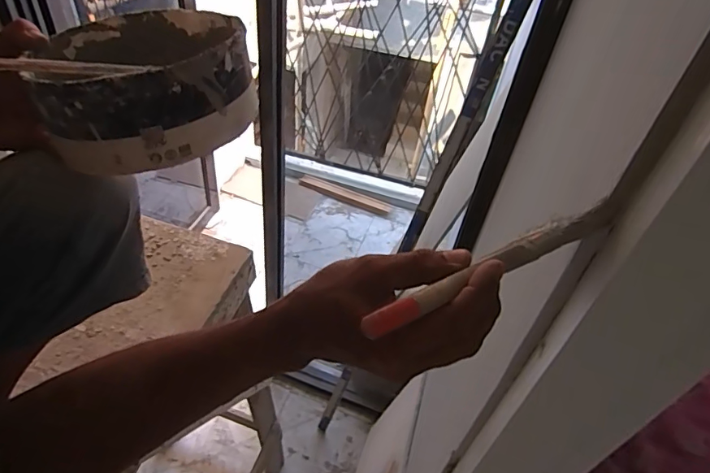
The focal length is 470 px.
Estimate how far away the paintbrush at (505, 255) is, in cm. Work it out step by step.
Edges: (363, 329), (610, 206)
Actual size parallel to the image plane ~ 16.6 cm
Apparent size = sqrt((610 - 363)**2 + (329 - 206)**2) = 276 px
Depth = focal length * actual size / apparent size = 470 * 16.6 / 276 = 28.3 cm
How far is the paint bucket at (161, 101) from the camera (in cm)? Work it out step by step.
Edges: (32, 94), (258, 94)
Actual size parallel to the image plane ~ 19.0 cm
Apparent size = 258 - 32 = 226 px
Depth = focal length * actual size / apparent size = 470 * 19.0 / 226 = 39.5 cm
